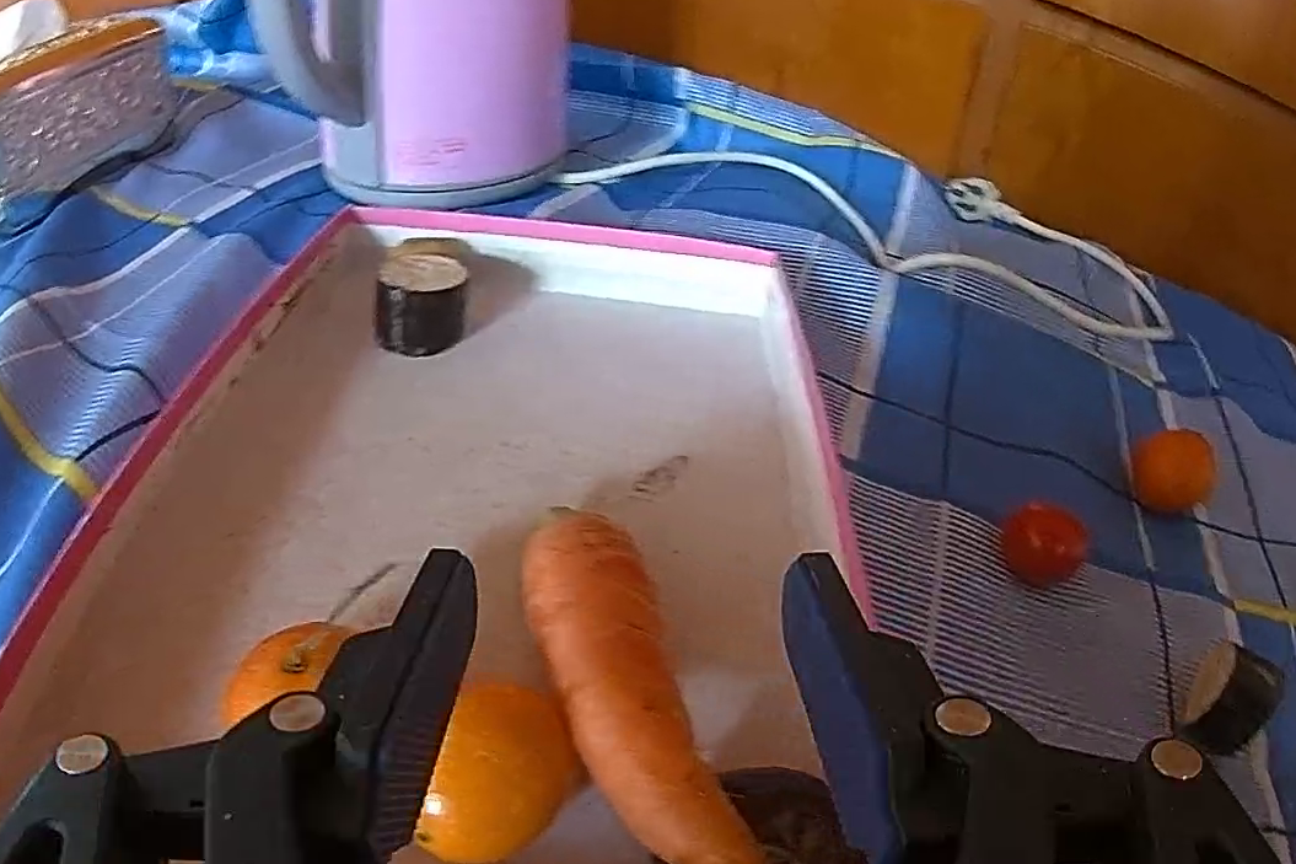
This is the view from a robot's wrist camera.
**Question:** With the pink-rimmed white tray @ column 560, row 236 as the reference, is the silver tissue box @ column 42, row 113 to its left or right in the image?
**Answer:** left

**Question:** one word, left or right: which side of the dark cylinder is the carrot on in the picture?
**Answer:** right

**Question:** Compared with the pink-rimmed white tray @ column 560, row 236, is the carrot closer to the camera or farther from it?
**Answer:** closer

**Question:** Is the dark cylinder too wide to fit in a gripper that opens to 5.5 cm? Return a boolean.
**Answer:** False

